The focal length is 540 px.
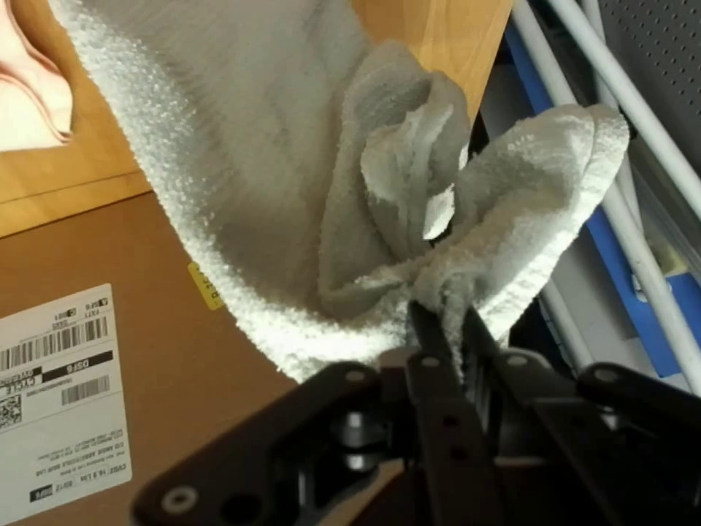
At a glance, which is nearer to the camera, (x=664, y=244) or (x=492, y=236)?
(x=492, y=236)

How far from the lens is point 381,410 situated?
120mm

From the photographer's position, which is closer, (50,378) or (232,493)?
(232,493)

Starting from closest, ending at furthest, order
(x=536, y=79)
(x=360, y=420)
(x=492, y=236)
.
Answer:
(x=360, y=420) → (x=492, y=236) → (x=536, y=79)

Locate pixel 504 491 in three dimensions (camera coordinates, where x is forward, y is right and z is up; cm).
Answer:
(8.4, 2.4, -3.6)

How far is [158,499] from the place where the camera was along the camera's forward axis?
0.275 ft

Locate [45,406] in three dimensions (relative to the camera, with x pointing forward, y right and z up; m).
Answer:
(0.376, -0.215, -0.101)

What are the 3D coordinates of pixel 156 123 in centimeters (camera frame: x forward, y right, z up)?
(18.2, -6.6, 4.7)

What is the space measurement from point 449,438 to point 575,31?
100.4cm

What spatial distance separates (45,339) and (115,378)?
70 mm

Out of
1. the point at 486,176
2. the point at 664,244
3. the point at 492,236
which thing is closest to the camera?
the point at 492,236

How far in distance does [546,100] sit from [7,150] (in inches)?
43.53

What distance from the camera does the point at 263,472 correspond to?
0.296 feet

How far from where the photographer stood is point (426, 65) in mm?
449

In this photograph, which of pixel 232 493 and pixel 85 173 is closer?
pixel 232 493

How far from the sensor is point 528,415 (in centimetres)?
10.5

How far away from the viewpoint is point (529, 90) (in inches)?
49.77

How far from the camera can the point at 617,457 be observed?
88mm

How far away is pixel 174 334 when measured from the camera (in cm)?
39.4

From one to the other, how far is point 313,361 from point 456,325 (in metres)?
0.051

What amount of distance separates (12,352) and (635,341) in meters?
1.087

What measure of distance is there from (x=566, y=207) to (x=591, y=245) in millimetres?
1131

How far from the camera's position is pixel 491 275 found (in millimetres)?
158
